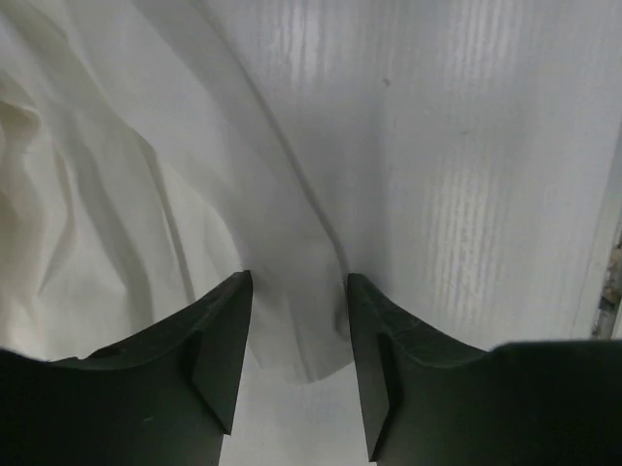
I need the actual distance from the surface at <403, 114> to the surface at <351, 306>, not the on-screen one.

69 mm

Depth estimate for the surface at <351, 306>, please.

136 mm

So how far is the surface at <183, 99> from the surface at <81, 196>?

57 mm

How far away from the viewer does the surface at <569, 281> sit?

139 mm

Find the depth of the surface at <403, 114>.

130 mm

